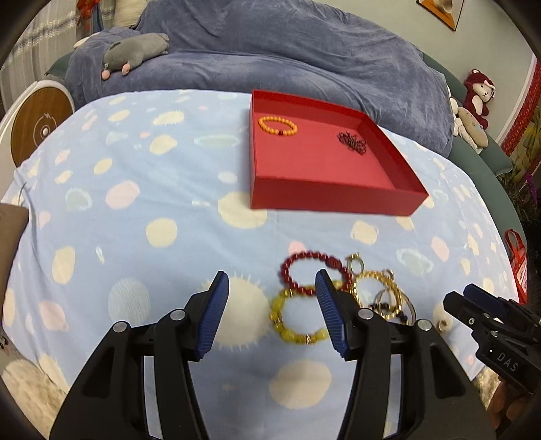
3D dist the surface at (163,271) to the surface at (170,280): 1.1 centimetres
farther item, the surface at (146,363) vs the surface at (170,280): the surface at (170,280)
depth separation the surface at (163,271) to the surface at (111,122): 12.7 centimetres
distance between the surface at (146,363) and the surface at (111,122): 41.9 centimetres
distance from camera to the surface at (156,108): 33.3 centimetres
depth of the surface at (384,272): 20.3 centimetres
